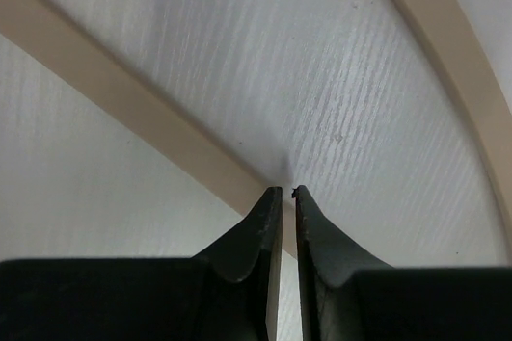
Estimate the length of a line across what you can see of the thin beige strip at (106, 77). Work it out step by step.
Physical size ≈ 1.7 cm
Endpoints: (89, 99), (119, 62)
Size in pixels = √((119 − 89)² + (99 − 62)²) = 48 px
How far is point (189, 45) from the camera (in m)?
0.13
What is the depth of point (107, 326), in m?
0.03
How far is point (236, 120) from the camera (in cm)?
14.0
